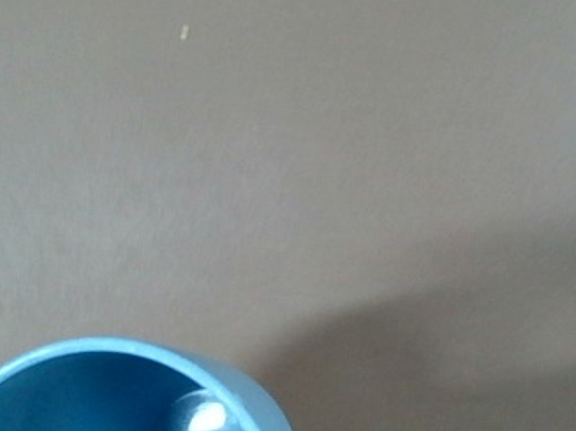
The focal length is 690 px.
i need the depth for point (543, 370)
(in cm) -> 27.4 centimetres
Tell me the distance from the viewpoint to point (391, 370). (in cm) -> 28.0 centimetres
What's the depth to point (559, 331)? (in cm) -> 27.4 centimetres
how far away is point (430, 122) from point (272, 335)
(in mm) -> 111 millimetres
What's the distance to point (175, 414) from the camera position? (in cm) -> 22.5 centimetres
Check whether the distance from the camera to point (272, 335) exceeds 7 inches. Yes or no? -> yes
